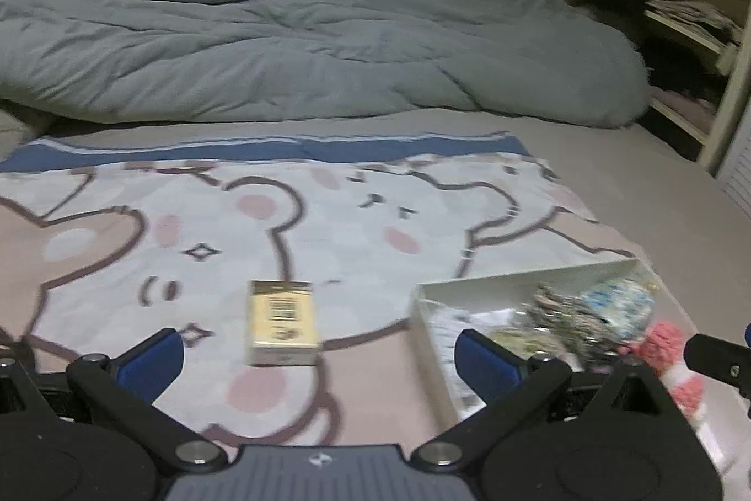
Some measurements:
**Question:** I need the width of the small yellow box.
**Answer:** 5.5 cm.

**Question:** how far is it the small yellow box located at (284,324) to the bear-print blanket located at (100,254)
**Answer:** 21.6 cm.

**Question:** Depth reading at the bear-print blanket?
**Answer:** 38.5 cm.

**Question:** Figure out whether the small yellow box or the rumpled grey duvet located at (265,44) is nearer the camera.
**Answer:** The small yellow box.

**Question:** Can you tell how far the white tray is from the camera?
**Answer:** 36.8 cm.

